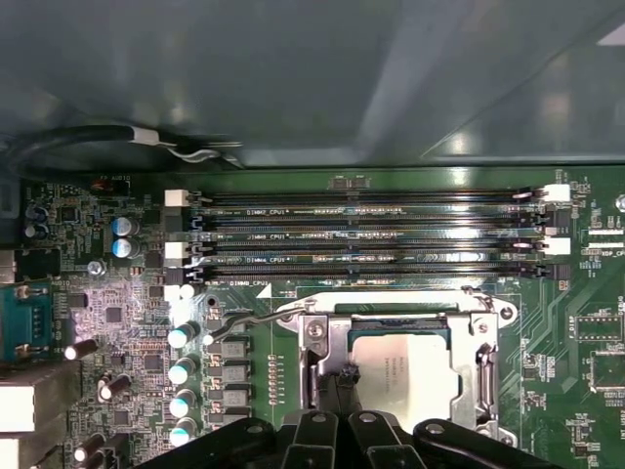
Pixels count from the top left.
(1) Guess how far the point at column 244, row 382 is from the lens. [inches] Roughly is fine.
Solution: 7 inches
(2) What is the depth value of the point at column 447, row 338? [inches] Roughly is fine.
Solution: 6 inches
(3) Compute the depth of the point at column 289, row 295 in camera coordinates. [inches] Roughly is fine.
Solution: 7 inches
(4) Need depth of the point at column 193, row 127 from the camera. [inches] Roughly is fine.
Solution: 5 inches
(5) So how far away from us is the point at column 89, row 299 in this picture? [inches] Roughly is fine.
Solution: 7 inches
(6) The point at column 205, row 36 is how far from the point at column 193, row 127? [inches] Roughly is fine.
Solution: 2 inches
